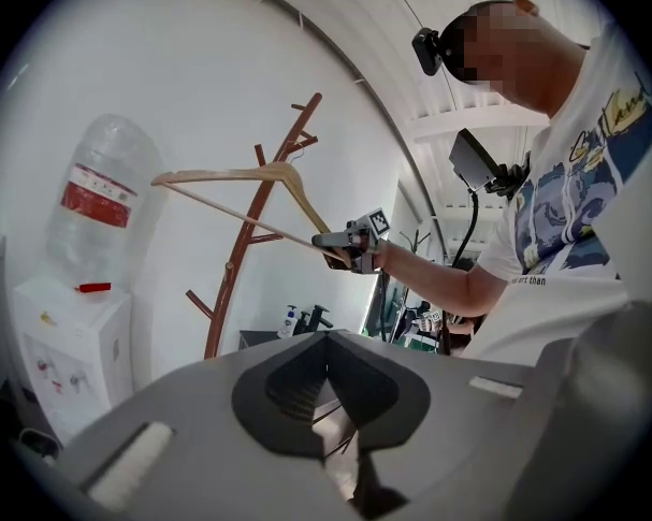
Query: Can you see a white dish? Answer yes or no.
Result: no
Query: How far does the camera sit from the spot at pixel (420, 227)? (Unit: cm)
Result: 272.3cm
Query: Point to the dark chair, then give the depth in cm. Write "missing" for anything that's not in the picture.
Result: missing
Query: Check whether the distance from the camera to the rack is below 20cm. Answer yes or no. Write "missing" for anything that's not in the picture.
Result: no
